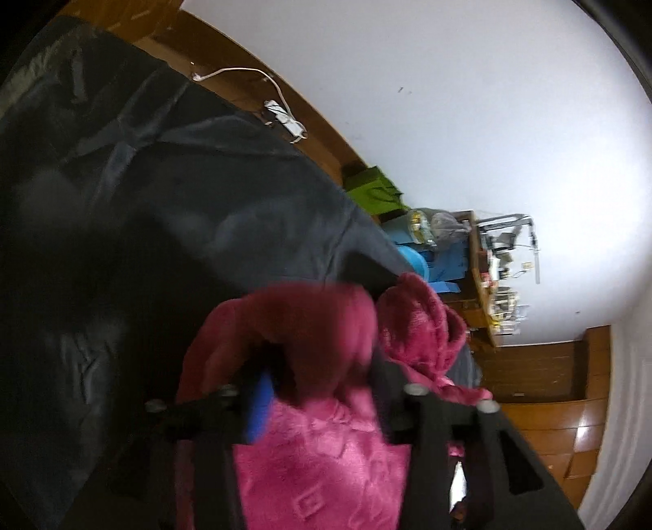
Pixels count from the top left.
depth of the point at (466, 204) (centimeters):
139.3
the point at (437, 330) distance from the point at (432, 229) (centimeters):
148.5
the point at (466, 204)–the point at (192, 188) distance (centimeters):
167.7
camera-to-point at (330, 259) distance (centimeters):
21.7
